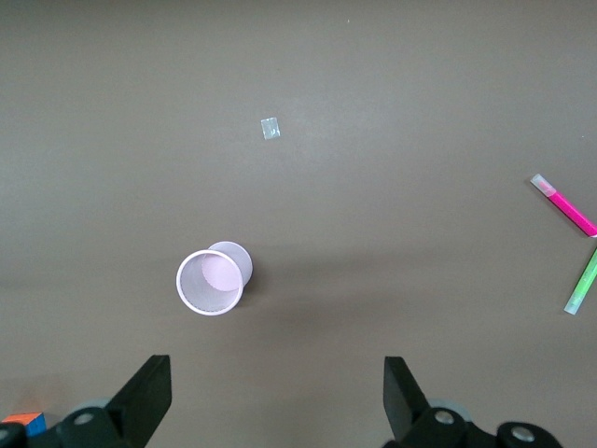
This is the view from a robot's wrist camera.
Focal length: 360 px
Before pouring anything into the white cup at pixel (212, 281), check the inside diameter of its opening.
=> 0.079 metres
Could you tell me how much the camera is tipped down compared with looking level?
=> 81 deg
